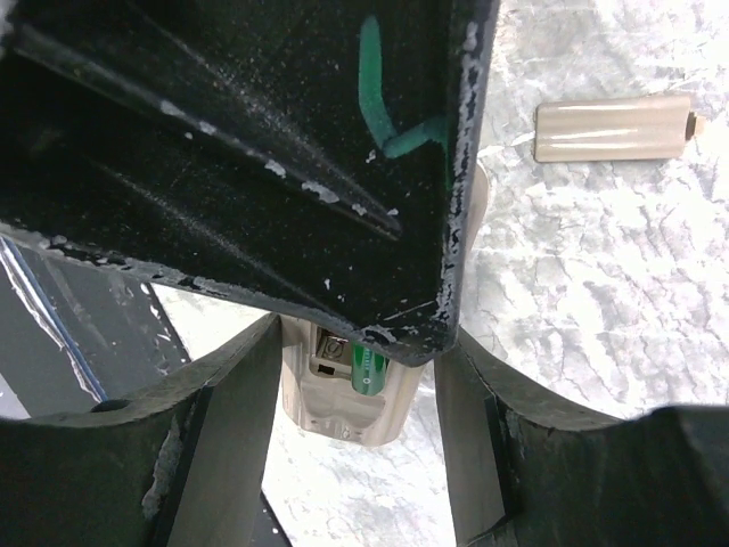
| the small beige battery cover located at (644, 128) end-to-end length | 66 millimetres |
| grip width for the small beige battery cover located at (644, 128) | 24 millimetres |
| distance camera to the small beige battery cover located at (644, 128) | 176 millimetres |
